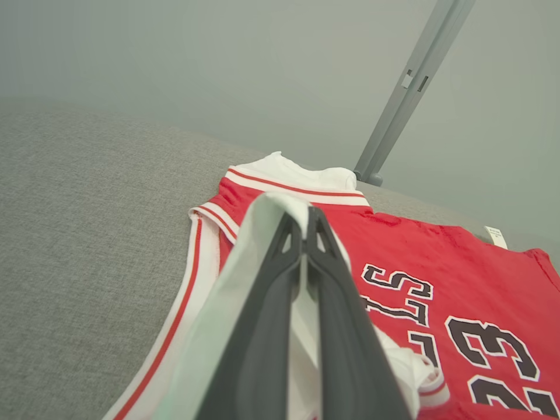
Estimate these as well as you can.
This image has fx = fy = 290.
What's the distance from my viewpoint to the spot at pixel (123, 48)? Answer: 57.7 cm
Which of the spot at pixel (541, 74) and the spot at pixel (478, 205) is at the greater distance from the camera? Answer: The spot at pixel (478, 205)
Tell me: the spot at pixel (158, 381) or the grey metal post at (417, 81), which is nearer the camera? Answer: The spot at pixel (158, 381)
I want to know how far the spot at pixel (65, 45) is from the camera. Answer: 57.5 cm
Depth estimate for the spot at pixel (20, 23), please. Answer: 54.9 cm
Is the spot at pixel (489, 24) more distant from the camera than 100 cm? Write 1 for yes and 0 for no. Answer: 0
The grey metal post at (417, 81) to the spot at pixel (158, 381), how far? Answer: 69.1 cm
